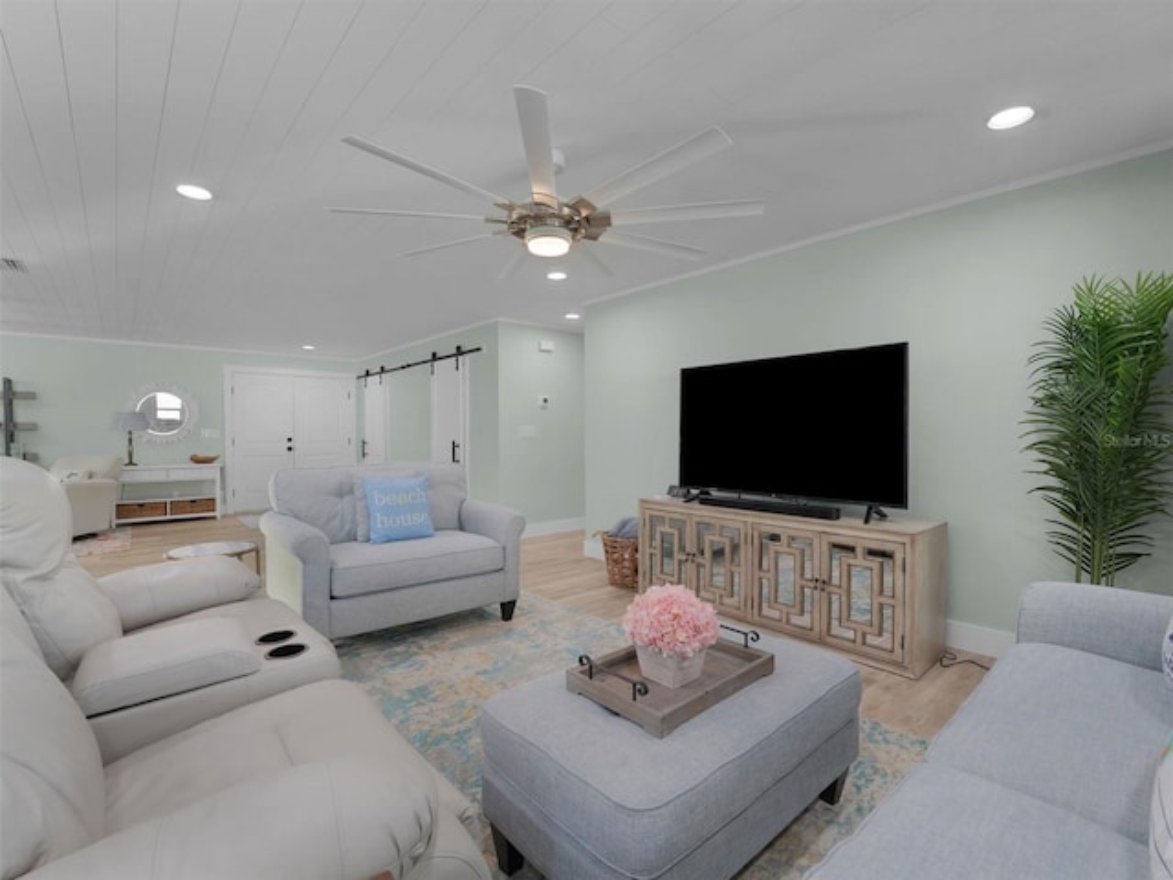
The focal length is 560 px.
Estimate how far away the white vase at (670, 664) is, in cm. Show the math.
Edges: (638, 665), (702, 670)
Actual size ≈ 18.0 cm
Apparent size = √((702 - 638)² + (670 - 665)²) = 64 px
Depth = focal length × actual size / apparent size = 560 × 18.0 / 64 = 157.5 cm
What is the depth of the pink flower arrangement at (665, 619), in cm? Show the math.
Edges: (622, 624), (719, 624)
Actual size ≈ 26.2 cm
Apparent size = 719 - 622 = 97 px
Depth = focal length × actual size / apparent size = 560 × 26.2 / 97 = 151.3 cm
